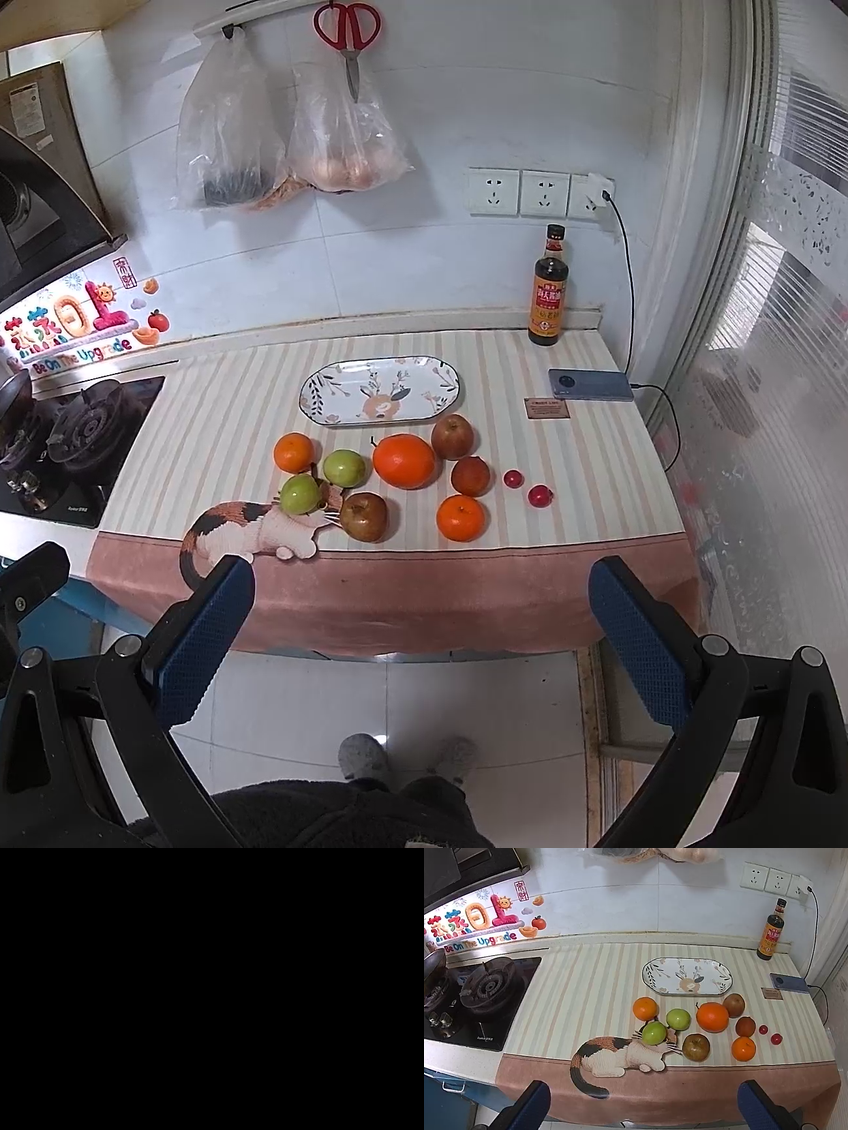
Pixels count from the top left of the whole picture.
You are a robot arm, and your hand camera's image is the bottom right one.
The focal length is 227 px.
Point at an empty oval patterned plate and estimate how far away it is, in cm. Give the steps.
Location: (686, 976)
Endpoints: (641, 976), (733, 978)
Apparent span = sqrt((733 - 641)^2 + (978 - 976)^2) = 92 px
Real span ≈ 28.2 cm
Depth = focal length * real span / apparent span = 227 * 28.2 / 92 = 69.6 cm
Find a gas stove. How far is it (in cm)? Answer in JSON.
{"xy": [471, 1000], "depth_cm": 62.0}
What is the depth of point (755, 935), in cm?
74.2
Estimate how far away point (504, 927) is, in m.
0.731
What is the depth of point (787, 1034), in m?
0.556
